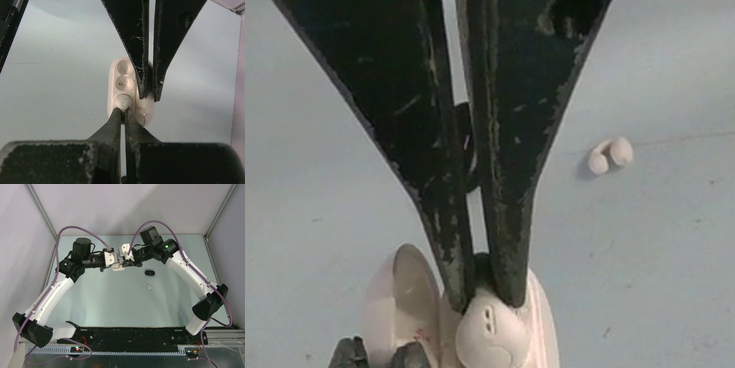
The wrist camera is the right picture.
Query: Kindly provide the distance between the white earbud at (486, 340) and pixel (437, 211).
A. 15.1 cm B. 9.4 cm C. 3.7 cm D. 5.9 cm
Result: C
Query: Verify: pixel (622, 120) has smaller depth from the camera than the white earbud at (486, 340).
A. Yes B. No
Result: B
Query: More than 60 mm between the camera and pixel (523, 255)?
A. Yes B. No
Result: A
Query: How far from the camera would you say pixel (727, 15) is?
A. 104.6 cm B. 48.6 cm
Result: B
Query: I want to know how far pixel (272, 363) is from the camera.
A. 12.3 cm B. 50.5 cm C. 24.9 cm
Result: B
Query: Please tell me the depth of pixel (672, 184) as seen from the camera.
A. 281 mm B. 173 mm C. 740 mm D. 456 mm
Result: D
